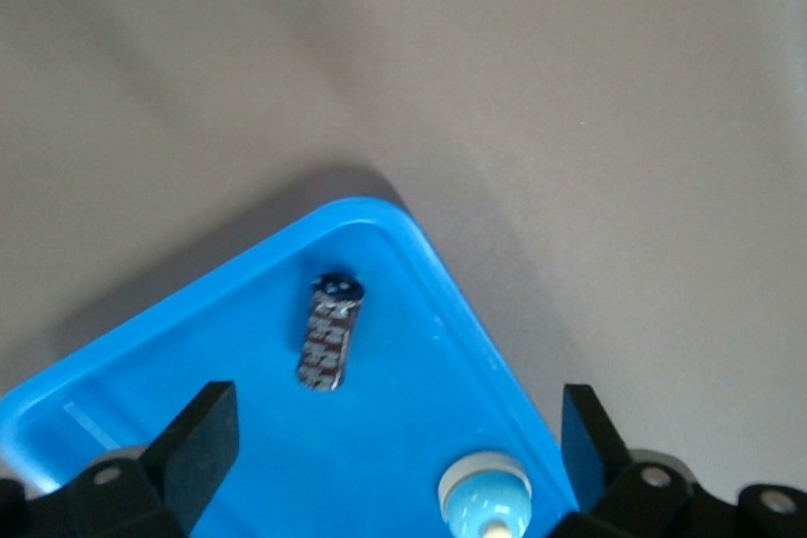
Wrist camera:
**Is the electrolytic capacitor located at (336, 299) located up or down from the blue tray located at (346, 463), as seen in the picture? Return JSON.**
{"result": "up"}

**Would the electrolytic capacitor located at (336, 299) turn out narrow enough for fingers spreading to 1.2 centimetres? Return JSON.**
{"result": false}

